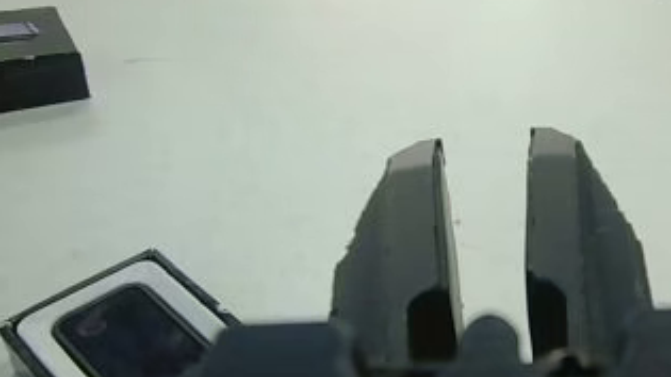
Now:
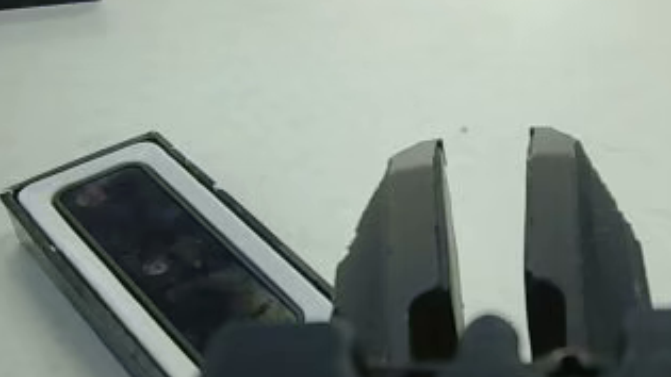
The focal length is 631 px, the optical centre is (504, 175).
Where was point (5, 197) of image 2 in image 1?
[3, 330]
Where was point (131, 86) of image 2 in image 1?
[122, 192]
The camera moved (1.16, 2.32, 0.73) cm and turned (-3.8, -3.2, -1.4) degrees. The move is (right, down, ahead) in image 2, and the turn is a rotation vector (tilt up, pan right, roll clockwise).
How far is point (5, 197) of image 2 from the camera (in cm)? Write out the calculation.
In image 1: (3, 330)
Lens distortion: small
With the camera's turn undone = (3, 330) rotated by (3.8, 3.2, 1.4) degrees = (61, 270)
Parallax in y = 270 - 197 = 73 px
Pixels from centre = 270 - 175 = 95 px
Depth = (focal length * move down - pixels from centre * move ahead) / parallax = (631 * 2.32 - 95 * 0.73) / 73 = (1463.92 - 69.35) / 73 = 1394.57 / 73 = 19.1 cm
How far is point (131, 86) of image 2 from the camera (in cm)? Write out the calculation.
In image 1: (122, 192)
Lens distortion: small
With the camera's turn undone = (122, 192) rotated by (3.8, 3.2, 1.4) degrees = (169, 142)
Parallax in y = 142 - 86 = 56 px
Pixels from centre = 142 - 175 = -33 px
Depth = (focal length * move down - pixels from centre * move ahead) / parallax = (631 * 2.32 - (-33) * 0.73) / 56 = (1463.92 - (-24.09)) / 56 = 1488.01 / 56 = 26.6 cm
